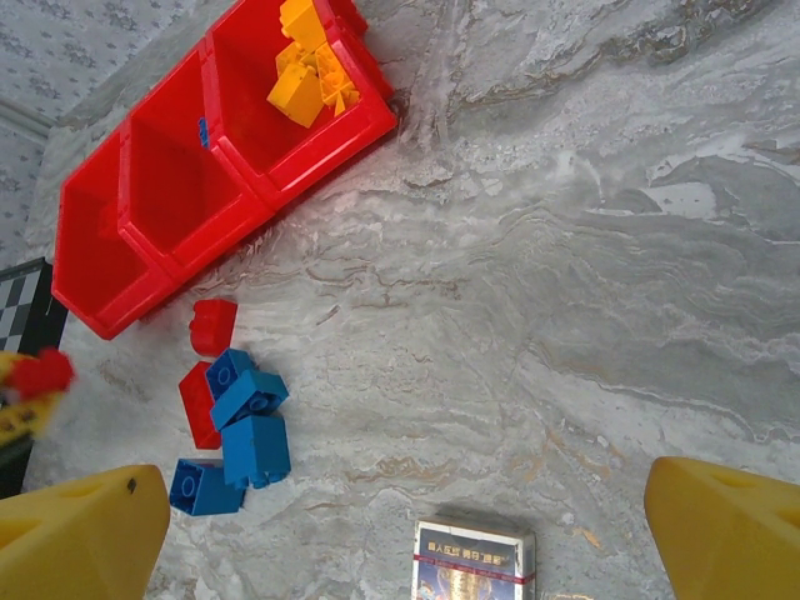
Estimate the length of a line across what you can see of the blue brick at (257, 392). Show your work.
Real span ≈ 5.3 cm
Endpoints: (213, 407), (284, 384)
Apparent span = √((284 - 213)² + (407 - 384)²) = 75 px
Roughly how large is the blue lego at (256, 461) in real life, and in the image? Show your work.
Real span ≈ 4.7 cm
Endpoints: (253, 416), (258, 487)
Apparent span = √((258 - 253)² + (487 - 416)²) = 71 px
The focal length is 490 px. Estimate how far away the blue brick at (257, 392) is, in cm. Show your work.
Distance = focal length × real span / apparent span = 490 × 5.3 / 75 = 34.6 cm
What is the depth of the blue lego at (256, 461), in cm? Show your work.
Distance = focal length × real span / apparent span = 490 × 4.7 / 71 = 32.4 cm
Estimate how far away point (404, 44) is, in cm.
39.9
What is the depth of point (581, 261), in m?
0.268
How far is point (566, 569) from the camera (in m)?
0.231
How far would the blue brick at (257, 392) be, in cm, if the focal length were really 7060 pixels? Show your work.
Distance = focal length × real span / apparent span = 7060 × 5.3 / 75 = 498.9 cm
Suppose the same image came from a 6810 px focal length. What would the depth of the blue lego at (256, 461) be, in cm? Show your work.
Distance = focal length × real span / apparent span = 6810 × 4.7 / 71 = 450.8 cm
